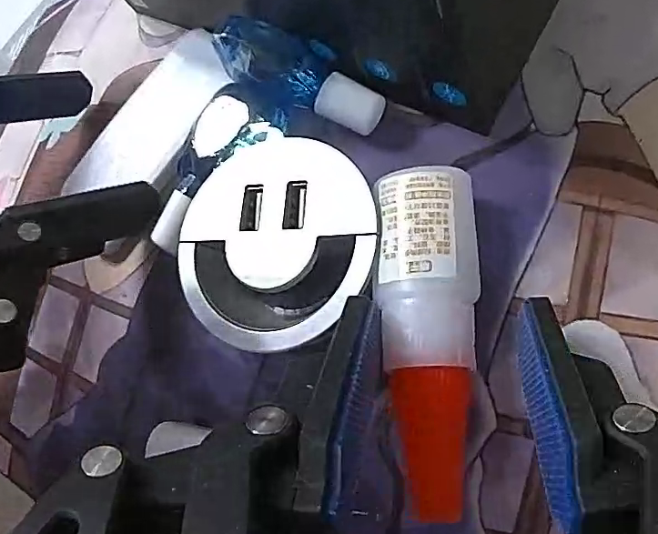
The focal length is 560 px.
How much distance separates the camera from the white bottle @ <427, 254>? I need it in centimetres. Just the number.
12.8
i need the depth for point <117, 62>
I need it in centimetres. Just the number.
22.0
7.8 cm: is the round USB socket @ <275, 245> farther than that from the camera?
yes
So how far is point <655, 461> from the white bottle @ <427, 254>? I need it in centimetres. Just the number.
7.4
Along the viewing direction, how far away is point <168, 430>? I need it in centimetres. Just the number.
15.8
